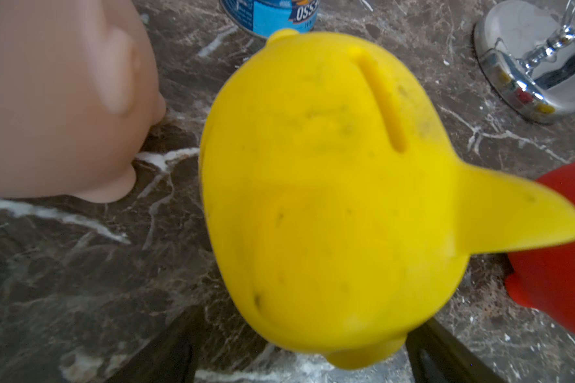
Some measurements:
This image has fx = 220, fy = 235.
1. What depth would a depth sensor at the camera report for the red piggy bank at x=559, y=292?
5.2 inches
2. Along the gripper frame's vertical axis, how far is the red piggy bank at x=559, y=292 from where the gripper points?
0.9 inches down
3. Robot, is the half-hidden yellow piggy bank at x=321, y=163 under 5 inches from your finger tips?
yes
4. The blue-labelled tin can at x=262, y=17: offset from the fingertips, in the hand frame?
1.1 inches left; 4.9 inches up; 5.3 inches forward
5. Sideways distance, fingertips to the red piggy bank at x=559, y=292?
6.2 inches right
